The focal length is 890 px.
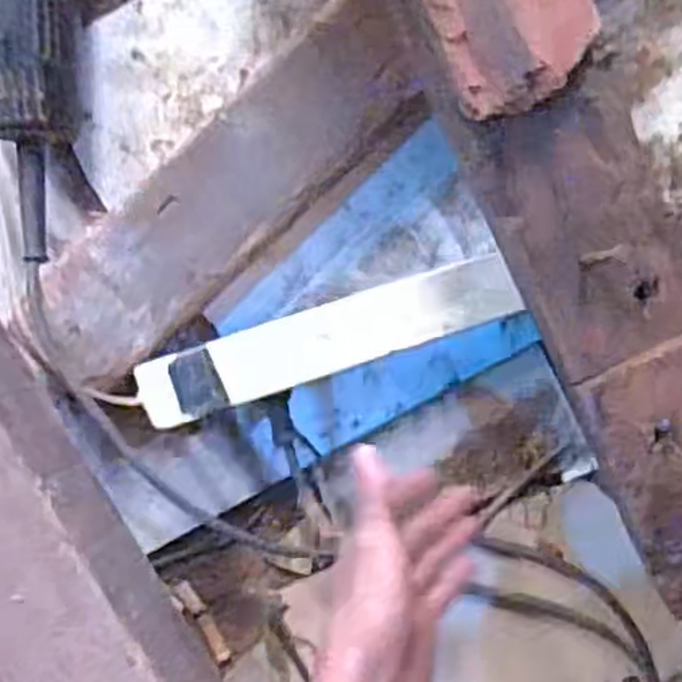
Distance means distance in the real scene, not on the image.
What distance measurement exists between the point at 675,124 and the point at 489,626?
0.35m

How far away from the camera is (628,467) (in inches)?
17.65

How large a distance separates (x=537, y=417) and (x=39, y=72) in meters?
0.36

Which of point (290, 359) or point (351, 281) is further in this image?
point (351, 281)

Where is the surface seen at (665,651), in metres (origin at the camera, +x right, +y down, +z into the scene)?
(0.211, 0.202, 0.555)

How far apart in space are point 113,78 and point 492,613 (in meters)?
0.42

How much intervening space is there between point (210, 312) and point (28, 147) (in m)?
0.14

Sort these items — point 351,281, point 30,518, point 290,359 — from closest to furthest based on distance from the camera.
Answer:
point 30,518
point 290,359
point 351,281

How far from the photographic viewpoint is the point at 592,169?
0.43m

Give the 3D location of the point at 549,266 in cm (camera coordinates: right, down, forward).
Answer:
(10.6, -3.7, 44.1)

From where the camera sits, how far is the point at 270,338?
1.646 feet

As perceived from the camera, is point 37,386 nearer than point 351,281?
Yes

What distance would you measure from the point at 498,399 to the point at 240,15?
0.955 feet

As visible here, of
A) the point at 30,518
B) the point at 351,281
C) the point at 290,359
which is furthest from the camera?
the point at 351,281

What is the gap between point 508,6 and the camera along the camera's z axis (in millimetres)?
389

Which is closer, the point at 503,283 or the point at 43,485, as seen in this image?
the point at 43,485

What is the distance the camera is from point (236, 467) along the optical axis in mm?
585

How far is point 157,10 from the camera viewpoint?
22.31 inches

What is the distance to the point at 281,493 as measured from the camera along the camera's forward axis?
1.899 feet

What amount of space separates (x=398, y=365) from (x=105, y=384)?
17.8 centimetres

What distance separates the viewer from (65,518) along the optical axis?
45.8 centimetres

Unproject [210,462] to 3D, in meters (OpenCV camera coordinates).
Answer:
(-0.083, 0.080, 0.579)

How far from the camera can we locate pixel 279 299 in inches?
22.38
